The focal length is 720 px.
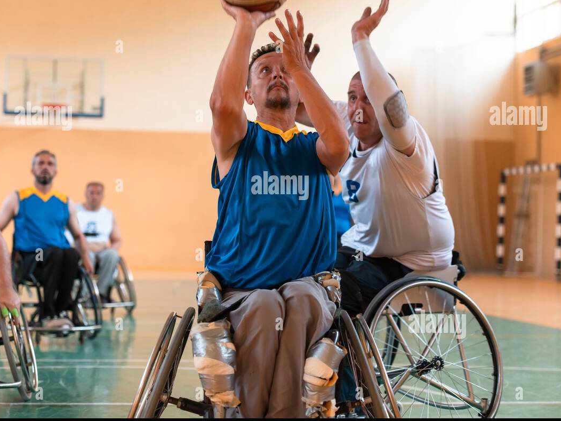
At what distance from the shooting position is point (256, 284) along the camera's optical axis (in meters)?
1.88

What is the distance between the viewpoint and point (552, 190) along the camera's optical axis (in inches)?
435

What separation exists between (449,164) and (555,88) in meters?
1.99

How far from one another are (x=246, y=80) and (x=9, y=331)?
341 centimetres

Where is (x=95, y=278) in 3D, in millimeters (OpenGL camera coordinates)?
(-1581, -582, -6135)

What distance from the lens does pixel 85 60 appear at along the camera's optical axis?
11.9m

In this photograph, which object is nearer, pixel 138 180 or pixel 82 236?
pixel 82 236

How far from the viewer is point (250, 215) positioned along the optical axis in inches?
74.2

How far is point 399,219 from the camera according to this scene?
2.55m

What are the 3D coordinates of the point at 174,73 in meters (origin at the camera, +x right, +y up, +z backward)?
(-1.75, 2.26, -11.89)

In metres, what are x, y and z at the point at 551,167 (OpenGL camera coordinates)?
(4.08, 0.64, -10.84)

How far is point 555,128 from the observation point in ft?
36.9

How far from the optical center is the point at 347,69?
36.6 feet

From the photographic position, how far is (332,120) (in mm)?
1868

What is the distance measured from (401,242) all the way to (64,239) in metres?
2.93

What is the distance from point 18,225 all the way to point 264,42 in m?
6.52

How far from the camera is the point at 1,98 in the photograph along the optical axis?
38.7 feet

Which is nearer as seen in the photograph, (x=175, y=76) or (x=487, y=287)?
(x=487, y=287)

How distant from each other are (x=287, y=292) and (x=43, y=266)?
3237 mm

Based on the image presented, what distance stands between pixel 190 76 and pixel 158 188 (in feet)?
6.77

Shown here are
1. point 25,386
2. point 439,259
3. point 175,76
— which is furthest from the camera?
point 175,76

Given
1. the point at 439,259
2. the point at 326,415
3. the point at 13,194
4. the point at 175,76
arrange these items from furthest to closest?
the point at 175,76
the point at 13,194
the point at 439,259
the point at 326,415

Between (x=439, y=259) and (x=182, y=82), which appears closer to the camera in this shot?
(x=439, y=259)
